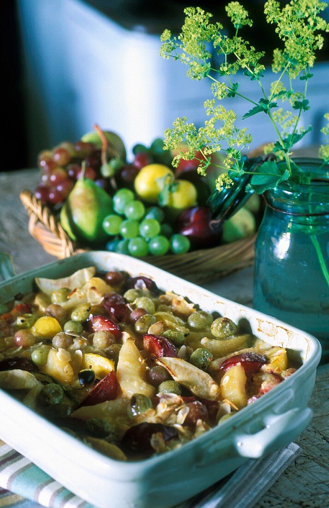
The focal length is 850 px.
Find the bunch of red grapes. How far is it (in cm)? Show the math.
Location: (71, 171)
Endpoints: (41, 174), (148, 162)
Size in the image = √((148 − 41)² + (174 − 162)²) = 108 px
Actual size ≈ 17.1 cm
Depth = focal length × actual size ÷ size in the image = 850 × 17.1 ÷ 108 = 134.6 cm
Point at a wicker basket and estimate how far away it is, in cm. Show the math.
Location: (170, 263)
Endpoints: (30, 228), (251, 261)
Size in the image = √((251 − 30)² + (261 − 228)²) = 223 px
Actual size ≈ 32.0 cm
Depth = focal length × actual size ÷ size in the image = 850 × 32.0 ÷ 223 = 122.0 cm
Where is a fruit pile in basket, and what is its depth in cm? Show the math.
Location: (133, 197)
Endpoints: (40, 171), (254, 229)
Size in the image = √((254 − 40)² + (229 − 171)²) = 222 px
Actual size ≈ 32.9 cm
Depth = focal length × actual size ÷ size in the image = 850 × 32.9 ÷ 222 = 126.0 cm
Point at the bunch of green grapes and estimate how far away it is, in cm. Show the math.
Location: (140, 229)
Endpoints: (110, 214), (183, 252)
Size in the image = √((183 − 110)² + (252 − 214)²) = 82 px
Actual size ≈ 11.8 cm
Depth = focal length × actual size ÷ size in the image = 850 × 11.8 ÷ 82 = 122.3 cm
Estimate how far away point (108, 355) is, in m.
0.97
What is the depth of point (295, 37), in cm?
93.2
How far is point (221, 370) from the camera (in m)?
0.95
